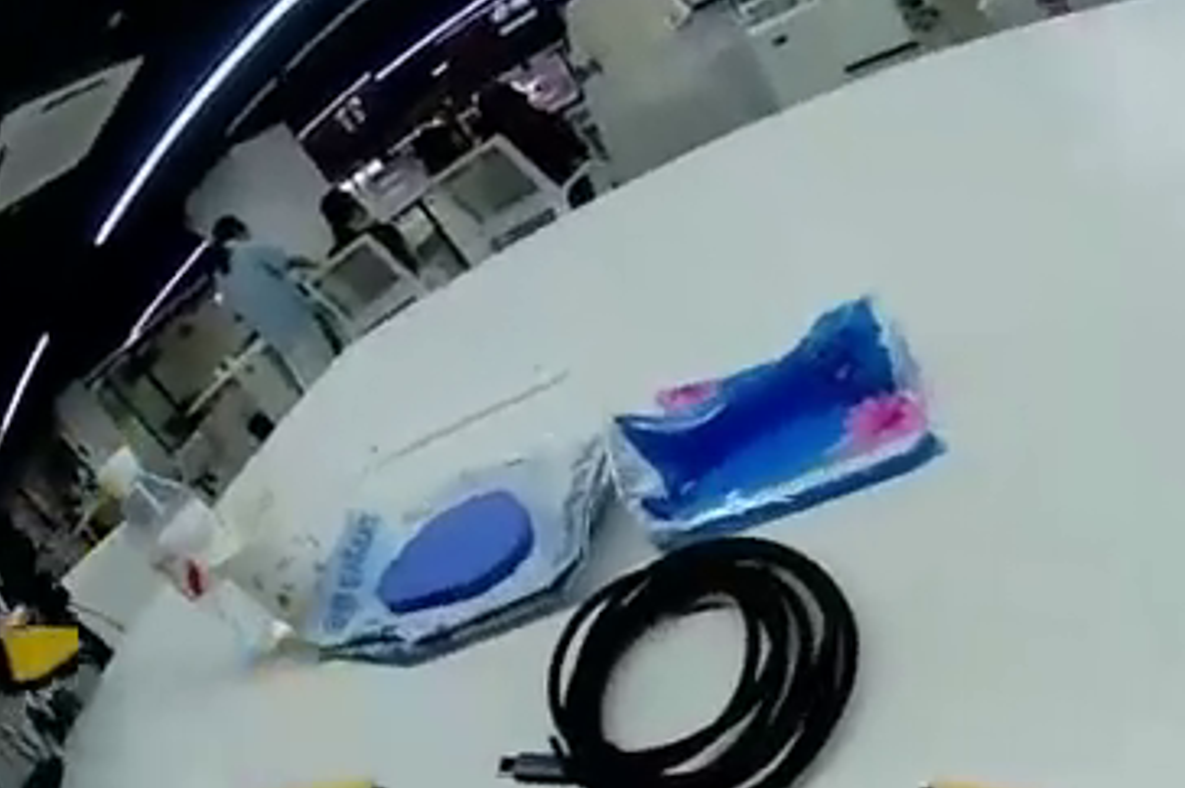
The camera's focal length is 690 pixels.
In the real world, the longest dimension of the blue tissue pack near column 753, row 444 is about 14 cm.
